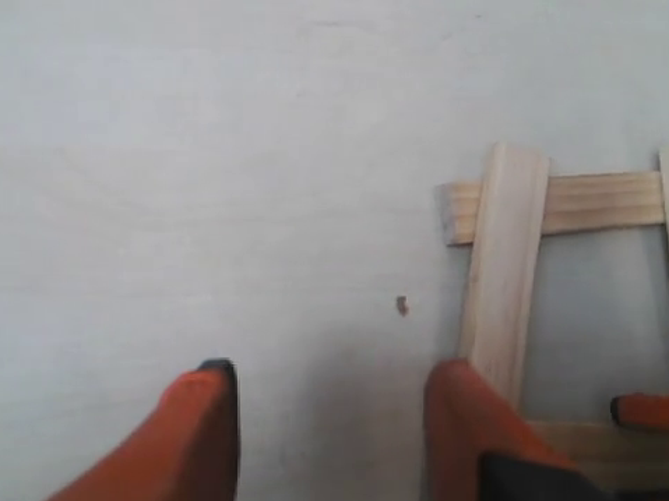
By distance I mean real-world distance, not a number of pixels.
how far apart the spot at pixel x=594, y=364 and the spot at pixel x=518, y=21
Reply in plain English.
Straight-line distance, the spot at pixel x=594, y=364 to the spot at pixel x=518, y=21: 11.6 cm.
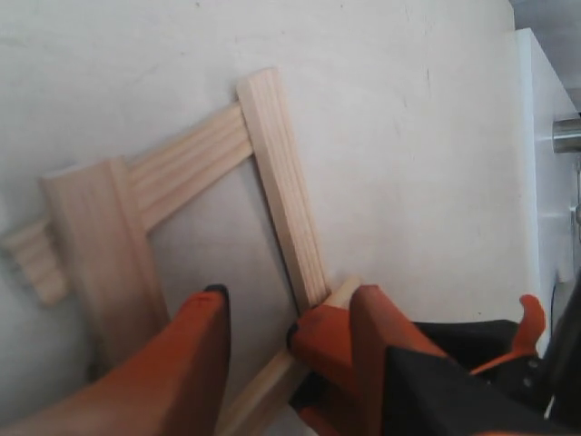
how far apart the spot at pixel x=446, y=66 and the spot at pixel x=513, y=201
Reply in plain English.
Straight-line distance, the spot at pixel x=446, y=66 to the spot at pixel x=513, y=201: 29.4 cm.
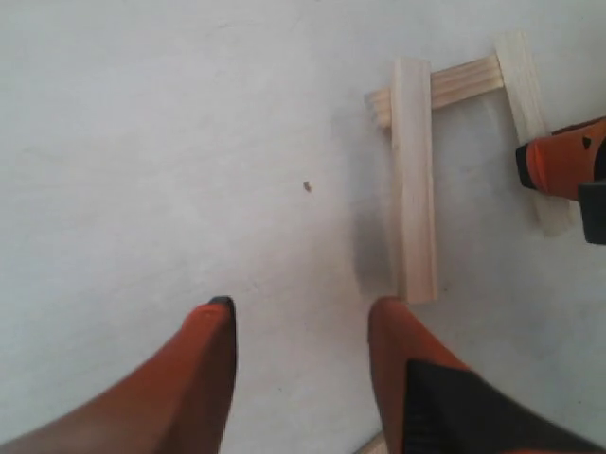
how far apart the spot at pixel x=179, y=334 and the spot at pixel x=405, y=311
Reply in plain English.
Straight-line distance, the spot at pixel x=179, y=334 to the spot at pixel x=405, y=311: 5.0 cm.
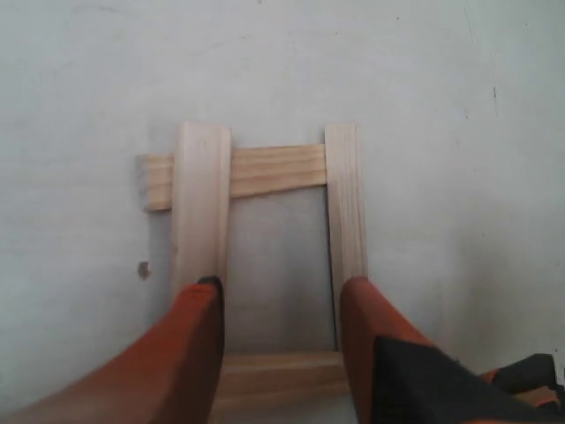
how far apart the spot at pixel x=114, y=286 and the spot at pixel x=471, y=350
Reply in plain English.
Straight-line distance, the spot at pixel x=114, y=286 to the spot at pixel x=471, y=350: 24.1 cm.
